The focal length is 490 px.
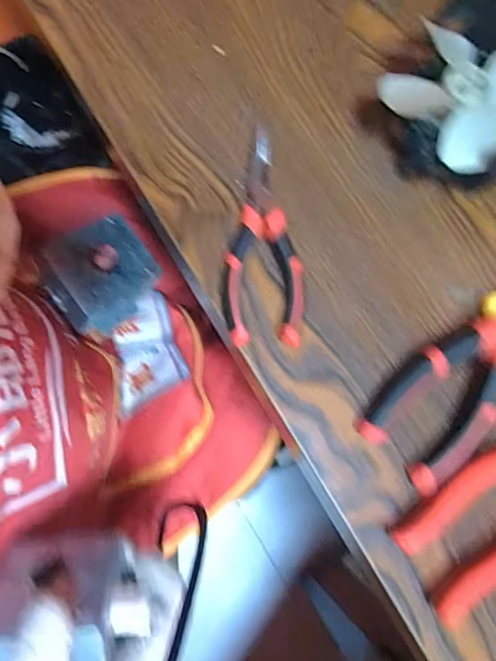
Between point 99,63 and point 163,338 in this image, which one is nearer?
point 99,63

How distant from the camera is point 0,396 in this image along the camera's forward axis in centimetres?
32.9

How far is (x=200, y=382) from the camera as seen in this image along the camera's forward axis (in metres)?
0.523

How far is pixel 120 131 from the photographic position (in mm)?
350

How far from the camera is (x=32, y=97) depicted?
93.1 cm

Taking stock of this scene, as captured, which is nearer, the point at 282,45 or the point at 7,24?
the point at 282,45

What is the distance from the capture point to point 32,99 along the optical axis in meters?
0.932

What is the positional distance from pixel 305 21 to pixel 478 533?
0.388 metres

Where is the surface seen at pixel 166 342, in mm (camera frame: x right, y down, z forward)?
(-89, 11, 528)

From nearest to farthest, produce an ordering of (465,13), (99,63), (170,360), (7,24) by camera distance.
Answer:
(465,13) → (99,63) → (170,360) → (7,24)

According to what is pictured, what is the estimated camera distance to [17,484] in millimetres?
328

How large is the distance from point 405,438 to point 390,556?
0.233ft

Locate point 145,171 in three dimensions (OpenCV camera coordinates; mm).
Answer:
(-76, -118, 347)

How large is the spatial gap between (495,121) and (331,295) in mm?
151

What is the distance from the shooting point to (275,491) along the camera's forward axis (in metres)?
1.054

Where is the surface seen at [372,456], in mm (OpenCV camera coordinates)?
(78, 78, 330)

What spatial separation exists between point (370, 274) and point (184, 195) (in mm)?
145

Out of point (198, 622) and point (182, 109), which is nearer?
point (182, 109)

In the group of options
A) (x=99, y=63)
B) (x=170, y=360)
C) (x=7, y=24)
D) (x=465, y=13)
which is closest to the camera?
(x=465, y=13)

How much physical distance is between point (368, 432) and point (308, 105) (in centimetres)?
24.2

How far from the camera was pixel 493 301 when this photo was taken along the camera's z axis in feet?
1.111

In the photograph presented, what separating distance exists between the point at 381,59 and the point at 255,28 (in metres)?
0.103

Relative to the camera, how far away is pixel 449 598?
1.015 ft
